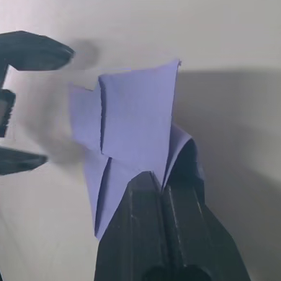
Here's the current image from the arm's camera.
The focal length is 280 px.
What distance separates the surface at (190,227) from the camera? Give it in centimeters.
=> about 6.6 cm
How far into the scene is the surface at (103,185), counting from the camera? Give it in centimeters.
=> about 14.6 cm
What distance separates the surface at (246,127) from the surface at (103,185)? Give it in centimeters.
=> about 7.7 cm
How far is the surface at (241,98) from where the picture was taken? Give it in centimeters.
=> about 10.6 cm
